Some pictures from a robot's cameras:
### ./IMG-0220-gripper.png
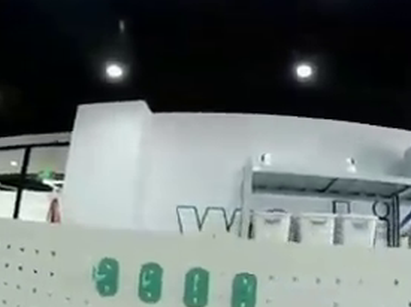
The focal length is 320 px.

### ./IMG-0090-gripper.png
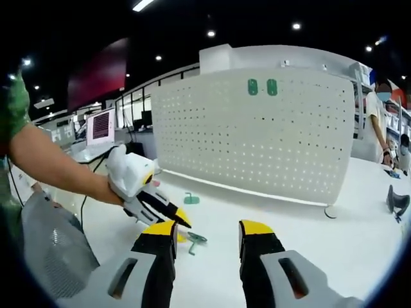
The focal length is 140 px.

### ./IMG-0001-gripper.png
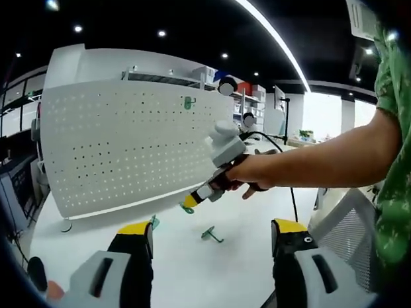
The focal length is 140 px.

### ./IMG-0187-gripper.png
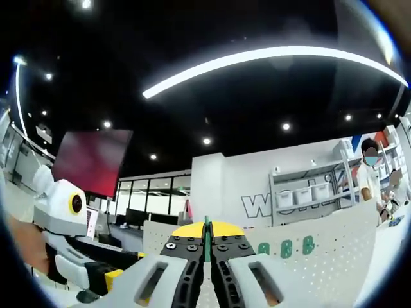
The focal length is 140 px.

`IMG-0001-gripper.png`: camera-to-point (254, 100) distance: 4.19 m
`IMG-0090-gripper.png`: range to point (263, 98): 0.30 m
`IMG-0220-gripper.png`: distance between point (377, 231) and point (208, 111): 2.07 m
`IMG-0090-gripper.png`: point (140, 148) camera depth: 2.40 m
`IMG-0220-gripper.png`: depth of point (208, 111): 3.33 m
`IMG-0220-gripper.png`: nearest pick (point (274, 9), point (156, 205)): point (274, 9)
